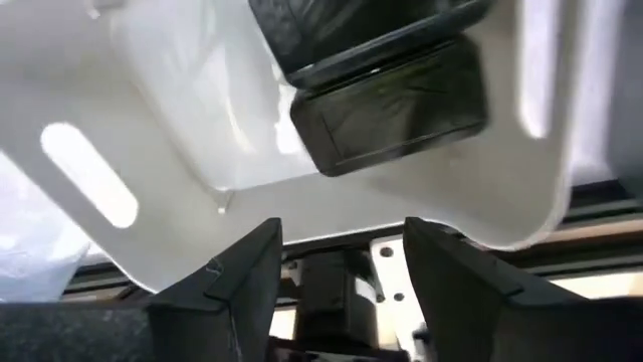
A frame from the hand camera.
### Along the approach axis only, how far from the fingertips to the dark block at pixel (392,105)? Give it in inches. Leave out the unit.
0.2

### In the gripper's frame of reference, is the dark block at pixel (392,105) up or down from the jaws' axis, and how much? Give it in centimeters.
4.2 up

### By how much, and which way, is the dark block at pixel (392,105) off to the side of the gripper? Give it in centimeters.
1.2 right

